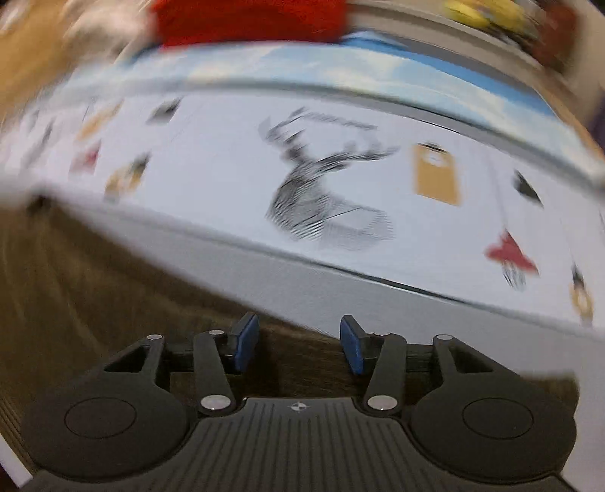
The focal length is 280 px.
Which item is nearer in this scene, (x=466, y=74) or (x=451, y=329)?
(x=451, y=329)

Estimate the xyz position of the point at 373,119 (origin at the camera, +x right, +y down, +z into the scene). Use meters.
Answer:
(0.115, -0.234, 0.427)

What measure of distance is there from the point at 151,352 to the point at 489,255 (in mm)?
338

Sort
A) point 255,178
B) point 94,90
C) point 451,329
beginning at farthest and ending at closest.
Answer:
point 94,90, point 255,178, point 451,329

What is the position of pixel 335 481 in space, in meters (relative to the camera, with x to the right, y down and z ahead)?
(0.005, 0.038, 0.036)

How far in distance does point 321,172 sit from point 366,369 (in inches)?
11.47

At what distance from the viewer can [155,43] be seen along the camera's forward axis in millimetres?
641

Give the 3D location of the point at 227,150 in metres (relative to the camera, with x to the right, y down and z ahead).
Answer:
(-0.107, -0.149, 0.361)

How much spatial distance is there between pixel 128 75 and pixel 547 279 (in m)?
1.039

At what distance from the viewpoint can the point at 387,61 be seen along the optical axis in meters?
0.584

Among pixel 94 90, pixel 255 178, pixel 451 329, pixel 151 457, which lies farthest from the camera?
pixel 94 90

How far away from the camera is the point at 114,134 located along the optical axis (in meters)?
0.397

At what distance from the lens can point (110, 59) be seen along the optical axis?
65.1cm

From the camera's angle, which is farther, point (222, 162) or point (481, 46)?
point (481, 46)

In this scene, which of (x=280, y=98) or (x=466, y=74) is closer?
(x=280, y=98)

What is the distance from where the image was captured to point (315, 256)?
0.904 feet

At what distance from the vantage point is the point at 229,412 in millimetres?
55

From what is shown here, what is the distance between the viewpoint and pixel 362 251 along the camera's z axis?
0.280 metres

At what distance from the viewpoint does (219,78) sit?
49.9 cm

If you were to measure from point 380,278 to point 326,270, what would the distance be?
5.3 centimetres

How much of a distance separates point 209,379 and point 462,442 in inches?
2.48

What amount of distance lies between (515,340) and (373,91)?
1.645 feet

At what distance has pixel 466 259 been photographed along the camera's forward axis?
279 mm
